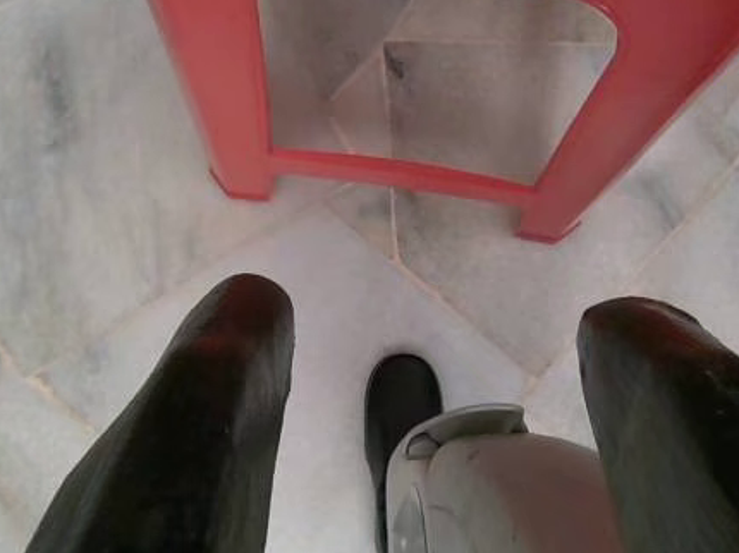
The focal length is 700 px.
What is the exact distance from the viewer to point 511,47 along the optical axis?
2.180 ft

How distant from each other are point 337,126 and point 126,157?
198 mm

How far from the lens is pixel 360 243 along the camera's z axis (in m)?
0.651

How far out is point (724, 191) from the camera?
665mm

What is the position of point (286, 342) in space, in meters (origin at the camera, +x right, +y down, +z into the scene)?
(-0.012, 0.009, 0.097)

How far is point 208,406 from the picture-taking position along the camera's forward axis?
68 millimetres

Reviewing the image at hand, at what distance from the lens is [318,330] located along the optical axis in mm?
644

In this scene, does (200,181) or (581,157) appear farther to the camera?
(200,181)

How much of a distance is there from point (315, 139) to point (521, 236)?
0.213m

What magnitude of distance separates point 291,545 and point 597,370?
0.586m

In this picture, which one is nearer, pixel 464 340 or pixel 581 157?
pixel 581 157

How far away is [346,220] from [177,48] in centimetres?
31.6

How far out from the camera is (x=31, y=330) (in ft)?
2.107

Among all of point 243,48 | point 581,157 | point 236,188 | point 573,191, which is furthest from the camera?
point 236,188

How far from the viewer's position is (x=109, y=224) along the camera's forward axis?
0.649m

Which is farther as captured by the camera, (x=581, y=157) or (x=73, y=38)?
(x=73, y=38)

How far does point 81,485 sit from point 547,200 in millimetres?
485

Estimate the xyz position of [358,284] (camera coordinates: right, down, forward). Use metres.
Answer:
(-0.011, 0.008, 0.648)

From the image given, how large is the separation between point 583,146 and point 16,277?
1.688ft

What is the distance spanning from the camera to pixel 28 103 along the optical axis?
0.658 metres

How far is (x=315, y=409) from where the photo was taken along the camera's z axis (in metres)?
0.639

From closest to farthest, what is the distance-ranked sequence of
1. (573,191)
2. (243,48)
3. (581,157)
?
(243,48)
(581,157)
(573,191)

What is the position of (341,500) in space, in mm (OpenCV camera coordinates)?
(-26, 204, 631)
